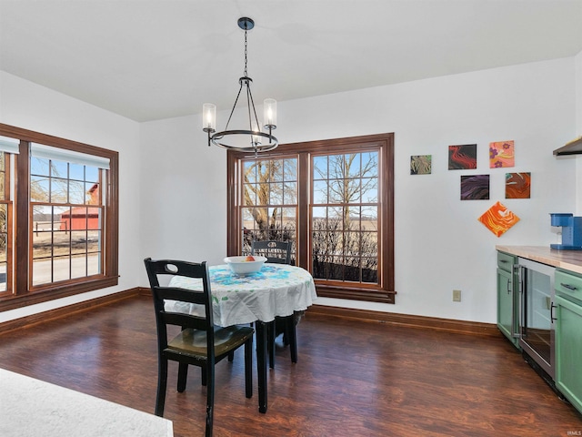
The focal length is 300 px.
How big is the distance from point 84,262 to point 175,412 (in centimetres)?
330

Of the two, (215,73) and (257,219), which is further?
(257,219)

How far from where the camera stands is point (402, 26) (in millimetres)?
2602

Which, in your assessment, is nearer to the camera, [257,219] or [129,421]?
[129,421]

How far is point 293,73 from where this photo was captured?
3404 millimetres

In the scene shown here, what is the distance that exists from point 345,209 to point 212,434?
2846 mm

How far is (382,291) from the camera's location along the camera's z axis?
369cm

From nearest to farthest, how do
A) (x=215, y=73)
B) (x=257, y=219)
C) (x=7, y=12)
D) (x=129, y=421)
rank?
(x=129, y=421)
(x=7, y=12)
(x=215, y=73)
(x=257, y=219)

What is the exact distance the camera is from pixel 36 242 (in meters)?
3.78

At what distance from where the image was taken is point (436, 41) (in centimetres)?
281

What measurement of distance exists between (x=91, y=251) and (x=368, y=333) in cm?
404

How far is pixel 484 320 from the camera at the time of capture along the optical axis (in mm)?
3330

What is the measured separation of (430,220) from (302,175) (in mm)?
1698

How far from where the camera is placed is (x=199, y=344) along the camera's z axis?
1.91m

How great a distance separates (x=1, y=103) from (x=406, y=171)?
4640 millimetres

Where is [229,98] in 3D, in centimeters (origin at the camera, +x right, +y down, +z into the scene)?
(-83, -161, 411)

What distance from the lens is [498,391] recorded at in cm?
222

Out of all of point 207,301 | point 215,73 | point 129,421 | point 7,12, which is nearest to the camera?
point 129,421

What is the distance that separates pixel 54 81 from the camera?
3619mm

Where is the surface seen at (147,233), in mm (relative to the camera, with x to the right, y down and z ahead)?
(-2379, 249, 5062)

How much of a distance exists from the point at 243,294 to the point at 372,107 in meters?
2.92

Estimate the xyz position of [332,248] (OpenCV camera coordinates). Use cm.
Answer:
(55, 40, 405)

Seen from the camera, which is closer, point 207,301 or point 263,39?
point 207,301
